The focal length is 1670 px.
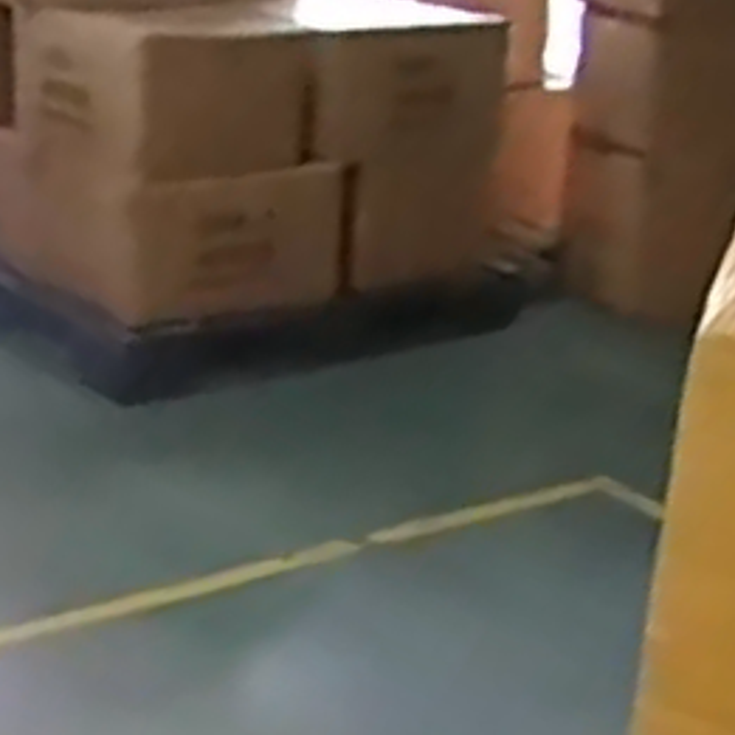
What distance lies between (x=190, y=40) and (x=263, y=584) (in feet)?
3.334

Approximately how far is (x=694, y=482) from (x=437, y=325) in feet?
5.194

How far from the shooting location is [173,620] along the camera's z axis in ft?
7.005

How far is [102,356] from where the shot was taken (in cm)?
292.4

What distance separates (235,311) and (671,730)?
141.2cm

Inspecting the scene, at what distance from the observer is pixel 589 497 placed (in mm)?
2426

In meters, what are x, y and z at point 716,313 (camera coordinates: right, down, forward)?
(0.289, -0.044, 1.385)

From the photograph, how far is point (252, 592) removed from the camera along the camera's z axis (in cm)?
213.9

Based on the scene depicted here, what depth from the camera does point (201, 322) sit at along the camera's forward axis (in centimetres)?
279.1

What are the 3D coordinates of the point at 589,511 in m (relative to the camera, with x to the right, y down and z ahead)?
(0.323, 0.209, 2.417)

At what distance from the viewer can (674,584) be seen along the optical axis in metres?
1.429

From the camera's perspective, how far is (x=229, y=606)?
84.37 inches

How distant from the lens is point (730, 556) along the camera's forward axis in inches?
55.12

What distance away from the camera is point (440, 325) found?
2937mm

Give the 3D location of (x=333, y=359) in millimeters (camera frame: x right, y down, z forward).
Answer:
(-59, -14, 2957)
